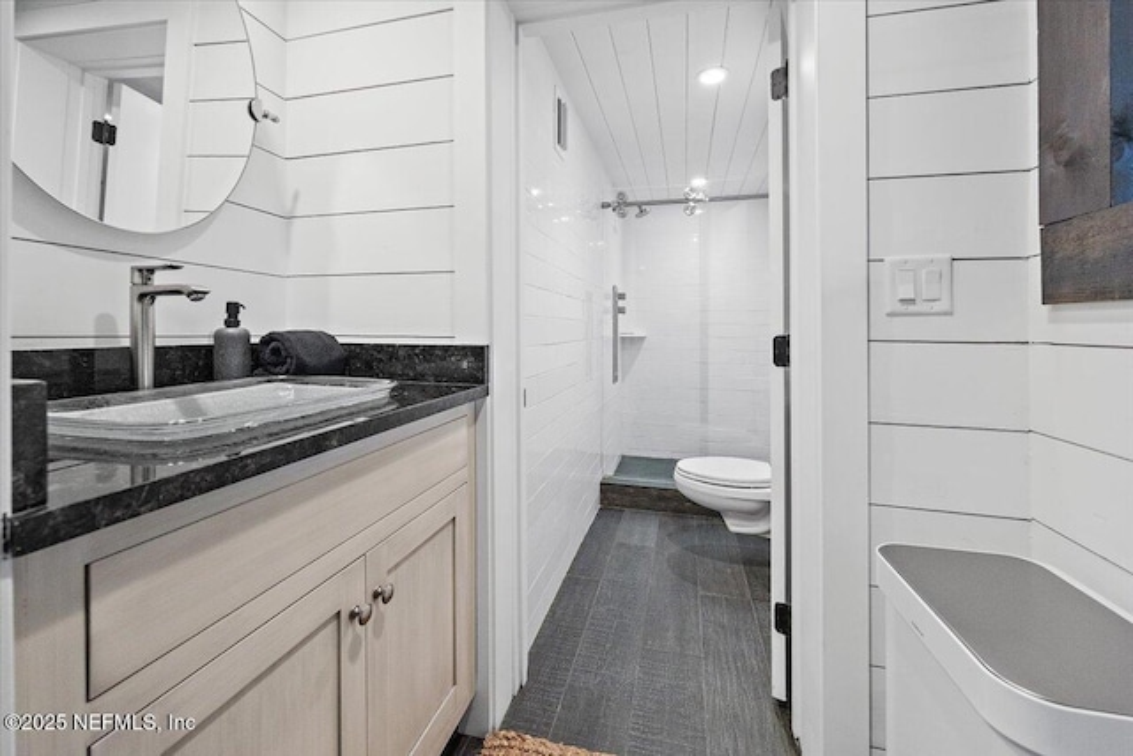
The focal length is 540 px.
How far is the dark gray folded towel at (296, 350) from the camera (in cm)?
135.4
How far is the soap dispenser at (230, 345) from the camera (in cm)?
129.4
